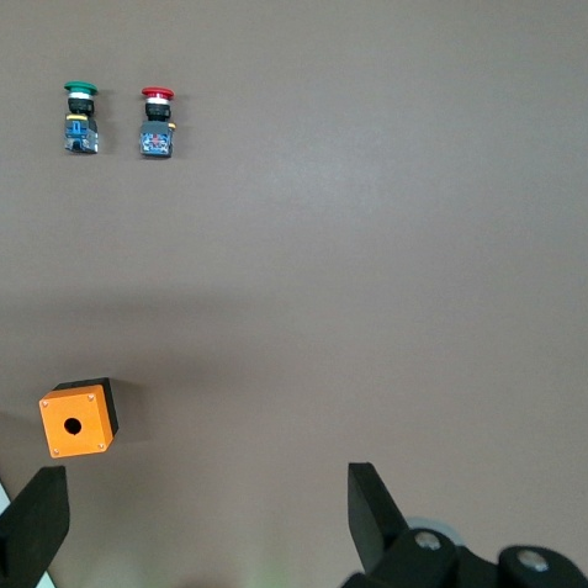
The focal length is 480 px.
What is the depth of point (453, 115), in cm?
58.9
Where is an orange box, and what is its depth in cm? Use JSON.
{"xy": [79, 412], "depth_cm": 58.8}
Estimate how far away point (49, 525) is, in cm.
13.6
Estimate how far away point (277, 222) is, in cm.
61.2
